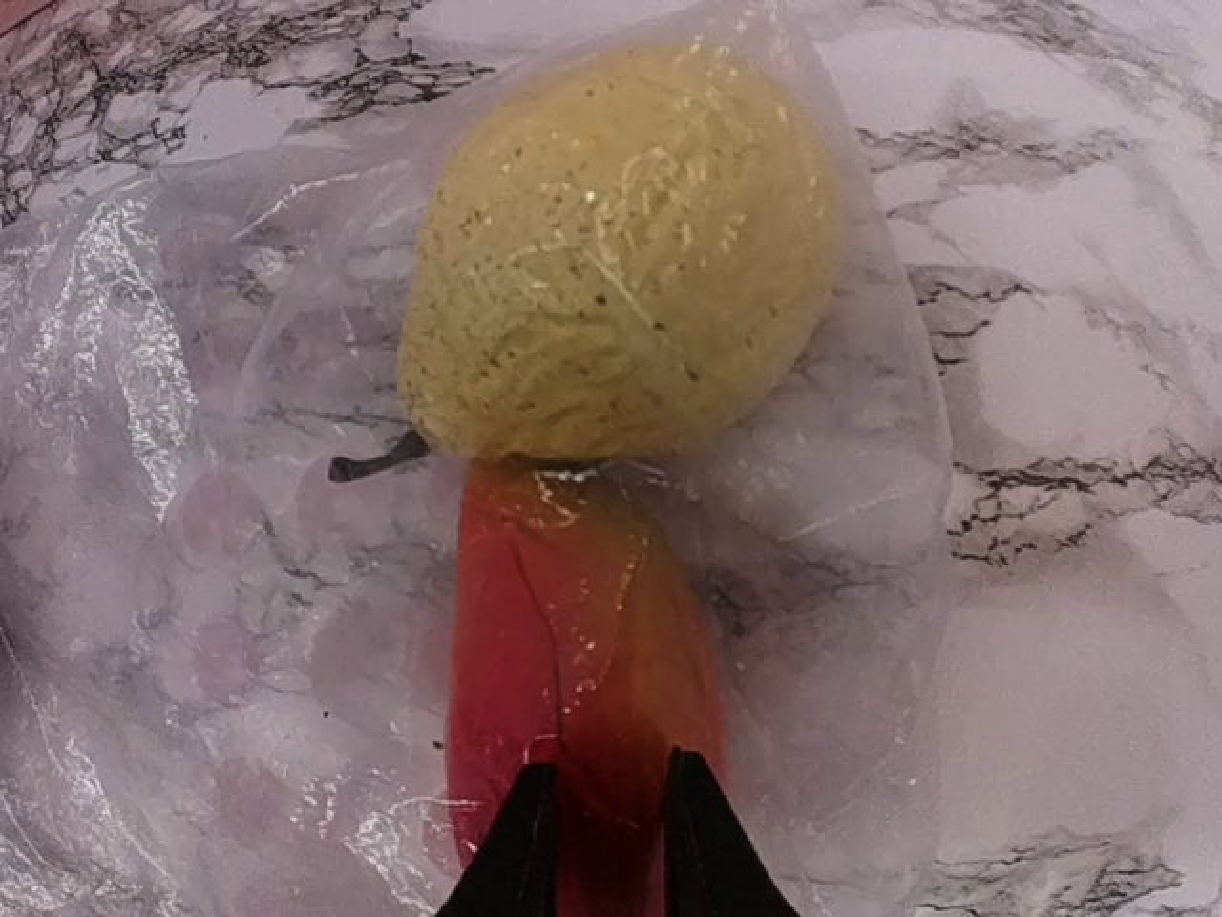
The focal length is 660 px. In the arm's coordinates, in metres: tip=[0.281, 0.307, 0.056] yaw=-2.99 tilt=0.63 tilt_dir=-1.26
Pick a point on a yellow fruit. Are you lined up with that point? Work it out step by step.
Yellow fruit: pixel (619, 260)
Spot straight below the gripper: (611, 782)
Offset right in the picture ≈ 0.003 m
Offset up in the picture ≈ 0.079 m
Picture right, in the arm's axes = (cos(yaw), sin(yaw)) = (cos(-2.99), sin(-2.99)) = (-0.989, -0.151)
Picture up, in the arm's axes = (-sin(yaw), cos(yaw)) = (0.151, -0.989)
Move = offset right × picture right + offset up × picture up = 0.003 × (-0.989, -0.151) + 0.079 × (0.151, -0.989) = (0.009, -0.079) m
Goal = tip + move = (0.281, 0.307) + (0.009, -0.079) = (0.290, 0.228) m
Length of the move = √(0.009² + (-0.079)²) = 0.080 m
Lined up (within 0.02 m)? 0.080 ≥ 0.02, so no
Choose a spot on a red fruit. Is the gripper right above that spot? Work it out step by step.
Red fruit: pixel (571, 631)
Spot straight below the gripper: (611, 782)
Offset right in the picture ≈ -0.006 m
Offset up in the picture ≈ 0.024 m
Picture right, in the arm's axes = (cos(yaw), sin(yaw)) = (cos(-2.99), sin(-2.99)) = (-0.989, -0.151)
Picture up, in the arm's axes = (-sin(yaw), cos(yaw)) = (0.151, -0.989)
Move = offset right × picture right + offset up × picture up = -0.006 × (-0.989, -0.151) + 0.024 × (0.151, -0.989) = (0.010, -0.023) m
Goal = tip + move = (0.281, 0.307) + (0.010, -0.023) = (0.291, 0.284) m
Length of the move = √(0.010² + (-0.023)²) = 0.025 m
Lined up (within 0.02 m)? 0.025 ≥ 0.02, so no
